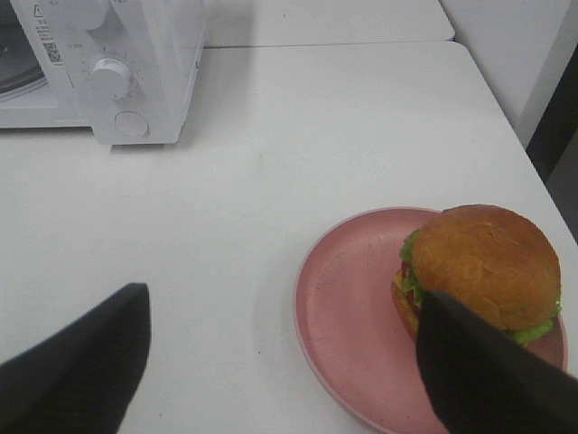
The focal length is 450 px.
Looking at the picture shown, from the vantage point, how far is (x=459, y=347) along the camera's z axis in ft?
0.33

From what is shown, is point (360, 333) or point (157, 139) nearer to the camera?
point (360, 333)

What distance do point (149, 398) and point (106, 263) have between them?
0.14 m

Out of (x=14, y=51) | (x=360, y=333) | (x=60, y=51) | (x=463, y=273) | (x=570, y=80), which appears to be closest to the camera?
(x=463, y=273)

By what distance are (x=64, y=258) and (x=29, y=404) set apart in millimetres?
418

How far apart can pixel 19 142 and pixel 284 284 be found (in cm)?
38.3

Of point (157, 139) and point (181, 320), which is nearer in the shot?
point (181, 320)

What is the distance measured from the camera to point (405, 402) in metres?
0.33

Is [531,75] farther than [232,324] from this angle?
Yes

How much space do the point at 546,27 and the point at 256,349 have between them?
0.46 m

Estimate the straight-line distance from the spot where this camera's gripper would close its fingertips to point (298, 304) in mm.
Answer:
258

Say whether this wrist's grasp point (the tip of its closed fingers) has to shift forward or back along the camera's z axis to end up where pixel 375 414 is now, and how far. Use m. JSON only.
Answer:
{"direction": "forward", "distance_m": 0.205}

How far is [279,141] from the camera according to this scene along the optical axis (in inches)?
21.47

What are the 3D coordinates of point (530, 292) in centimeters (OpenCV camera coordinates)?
(15.3, 5.8, 28.9)

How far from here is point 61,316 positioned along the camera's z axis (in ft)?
1.30

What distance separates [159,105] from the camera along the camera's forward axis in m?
0.49

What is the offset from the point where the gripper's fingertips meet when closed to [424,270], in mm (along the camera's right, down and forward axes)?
(98, 20, 210)

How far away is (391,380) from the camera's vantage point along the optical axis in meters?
0.34

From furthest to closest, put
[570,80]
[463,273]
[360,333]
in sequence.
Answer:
1. [570,80]
2. [360,333]
3. [463,273]

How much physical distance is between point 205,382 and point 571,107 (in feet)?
1.63

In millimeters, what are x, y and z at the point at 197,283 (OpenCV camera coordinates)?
(-84, 76, 413)

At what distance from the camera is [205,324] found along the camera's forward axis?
386 millimetres

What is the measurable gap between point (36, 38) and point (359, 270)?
1.221 ft

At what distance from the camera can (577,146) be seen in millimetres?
541

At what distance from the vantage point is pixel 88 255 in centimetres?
43.9

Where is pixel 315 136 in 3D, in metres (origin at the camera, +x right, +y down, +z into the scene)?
(0.032, -0.077, 0.549)

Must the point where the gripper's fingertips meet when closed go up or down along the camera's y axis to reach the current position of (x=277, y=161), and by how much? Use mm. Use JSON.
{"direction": "up", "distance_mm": 77}
